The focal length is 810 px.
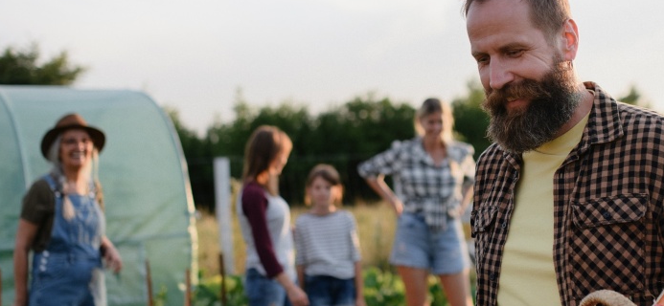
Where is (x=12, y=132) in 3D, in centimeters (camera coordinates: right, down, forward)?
(-269, -18, 709)

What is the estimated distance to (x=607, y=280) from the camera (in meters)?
1.84

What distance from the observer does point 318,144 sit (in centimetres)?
2040

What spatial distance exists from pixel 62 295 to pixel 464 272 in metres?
2.77

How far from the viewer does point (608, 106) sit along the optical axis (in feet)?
6.48

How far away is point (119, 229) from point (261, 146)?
2.40 m

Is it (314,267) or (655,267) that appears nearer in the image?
(655,267)

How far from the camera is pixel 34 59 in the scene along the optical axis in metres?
26.6

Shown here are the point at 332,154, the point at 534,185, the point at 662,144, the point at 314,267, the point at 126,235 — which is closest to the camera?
the point at 662,144

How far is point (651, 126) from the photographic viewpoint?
71.2 inches

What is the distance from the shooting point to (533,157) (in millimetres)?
2195

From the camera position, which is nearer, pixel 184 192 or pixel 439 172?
pixel 439 172

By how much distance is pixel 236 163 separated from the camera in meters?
16.8

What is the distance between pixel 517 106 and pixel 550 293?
0.48 meters

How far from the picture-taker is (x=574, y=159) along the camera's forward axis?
6.57 ft

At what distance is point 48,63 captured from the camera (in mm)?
27168

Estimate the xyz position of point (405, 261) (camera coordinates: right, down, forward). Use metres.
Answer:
(0.54, 0.80, 5.89)

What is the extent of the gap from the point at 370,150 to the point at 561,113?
59.8 ft

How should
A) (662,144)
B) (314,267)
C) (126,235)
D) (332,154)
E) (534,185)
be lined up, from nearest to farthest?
(662,144), (534,185), (314,267), (126,235), (332,154)

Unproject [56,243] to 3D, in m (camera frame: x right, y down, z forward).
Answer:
(-1.59, 0.52, 4.84)

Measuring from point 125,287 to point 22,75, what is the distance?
68.1ft

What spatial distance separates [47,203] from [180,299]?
2688mm

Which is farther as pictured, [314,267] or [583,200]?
[314,267]
